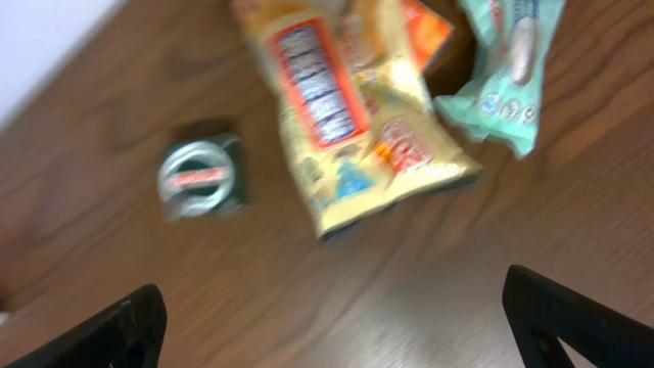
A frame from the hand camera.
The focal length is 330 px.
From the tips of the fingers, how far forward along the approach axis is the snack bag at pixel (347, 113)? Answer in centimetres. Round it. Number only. 16
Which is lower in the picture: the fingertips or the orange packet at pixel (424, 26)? the fingertips
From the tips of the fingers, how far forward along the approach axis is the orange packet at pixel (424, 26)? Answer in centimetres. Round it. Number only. 20
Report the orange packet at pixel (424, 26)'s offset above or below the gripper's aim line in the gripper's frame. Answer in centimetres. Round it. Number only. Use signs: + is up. +8
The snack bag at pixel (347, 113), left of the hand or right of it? right
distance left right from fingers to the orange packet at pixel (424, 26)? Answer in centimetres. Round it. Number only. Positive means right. +7
